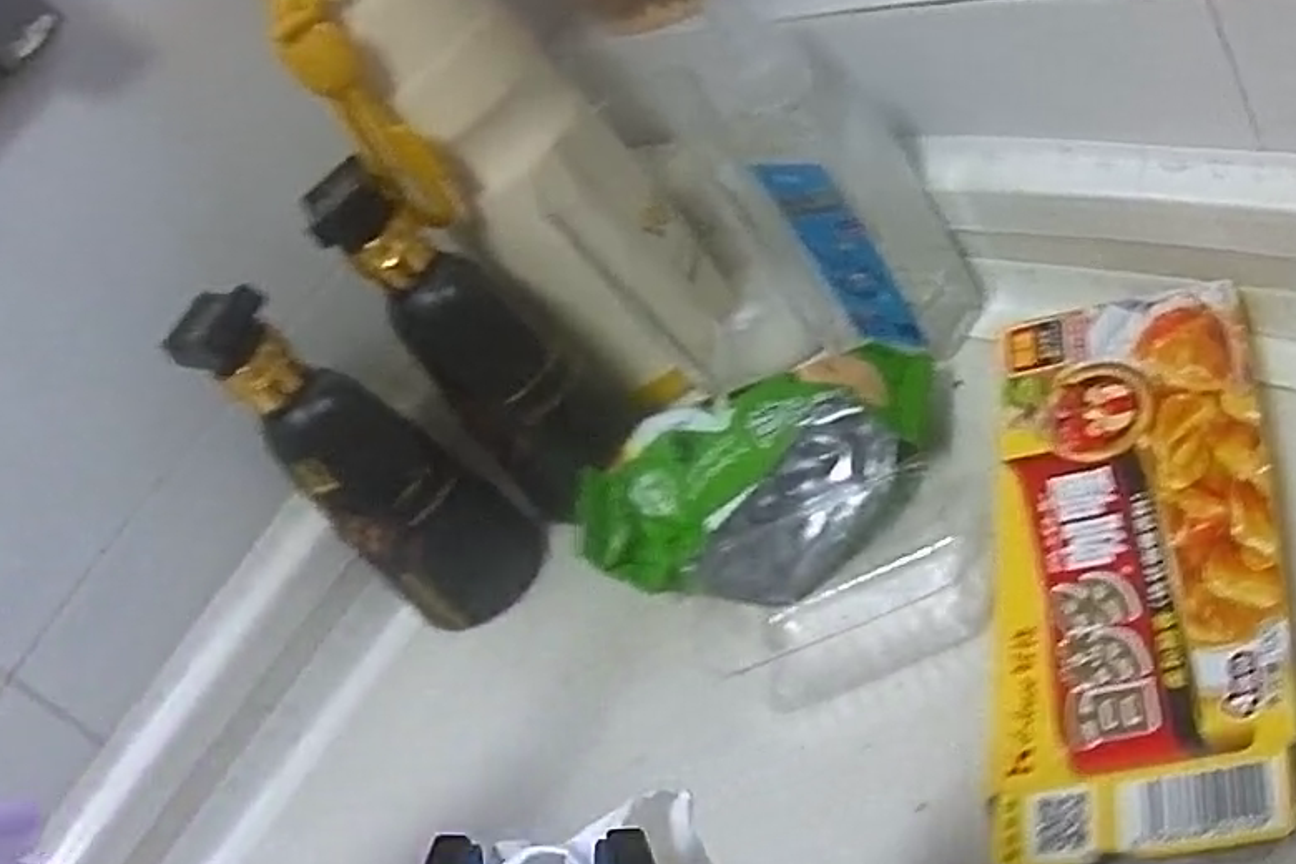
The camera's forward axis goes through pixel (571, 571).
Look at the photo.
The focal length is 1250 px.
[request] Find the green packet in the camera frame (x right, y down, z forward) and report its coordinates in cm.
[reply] (4.2, -1.8, 37.4)
